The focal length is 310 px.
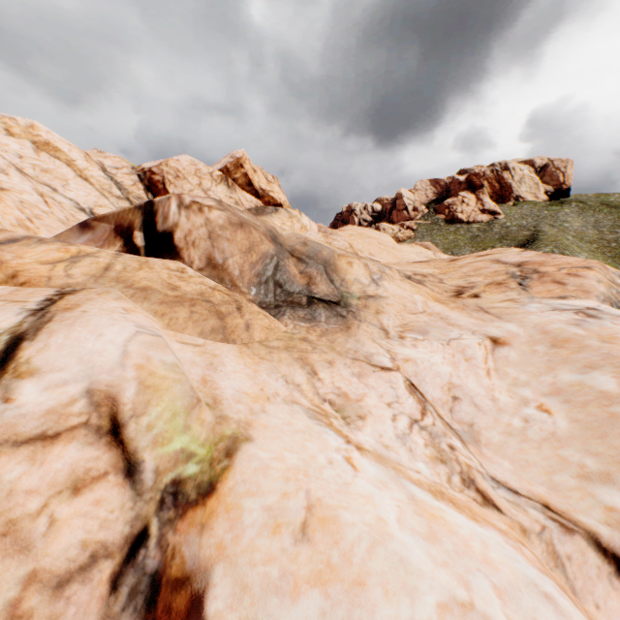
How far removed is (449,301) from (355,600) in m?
11.0

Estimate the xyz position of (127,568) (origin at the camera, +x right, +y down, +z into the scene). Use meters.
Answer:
(-2.12, 3.00, 3.61)

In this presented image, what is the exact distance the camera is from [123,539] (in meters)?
3.68

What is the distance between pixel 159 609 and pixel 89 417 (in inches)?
91.8

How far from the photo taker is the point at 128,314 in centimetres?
589

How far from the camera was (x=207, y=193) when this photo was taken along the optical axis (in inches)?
826

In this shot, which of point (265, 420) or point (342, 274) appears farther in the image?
point (342, 274)

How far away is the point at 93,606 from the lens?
3322mm

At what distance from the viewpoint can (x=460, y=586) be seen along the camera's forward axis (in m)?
3.18

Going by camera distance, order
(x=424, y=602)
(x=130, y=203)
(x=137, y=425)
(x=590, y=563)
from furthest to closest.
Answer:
(x=130, y=203), (x=590, y=563), (x=137, y=425), (x=424, y=602)

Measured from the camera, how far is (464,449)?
6148mm

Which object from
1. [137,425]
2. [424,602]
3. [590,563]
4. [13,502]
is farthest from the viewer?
[590,563]

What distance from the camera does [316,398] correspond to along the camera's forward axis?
6719 millimetres

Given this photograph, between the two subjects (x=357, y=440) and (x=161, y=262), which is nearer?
(x=357, y=440)

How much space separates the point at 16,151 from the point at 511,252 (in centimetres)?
2538

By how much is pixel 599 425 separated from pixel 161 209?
1213cm

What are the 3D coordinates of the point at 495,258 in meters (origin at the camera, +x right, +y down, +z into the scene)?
(9.62, -2.69, 16.08)

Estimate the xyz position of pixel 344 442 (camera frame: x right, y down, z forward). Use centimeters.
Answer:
(61, 235, 552)

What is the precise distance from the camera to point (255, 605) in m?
3.28

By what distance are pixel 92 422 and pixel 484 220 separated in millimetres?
85273

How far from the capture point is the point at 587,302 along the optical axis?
10664 millimetres

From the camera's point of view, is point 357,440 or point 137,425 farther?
point 357,440

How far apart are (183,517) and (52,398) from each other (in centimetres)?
229
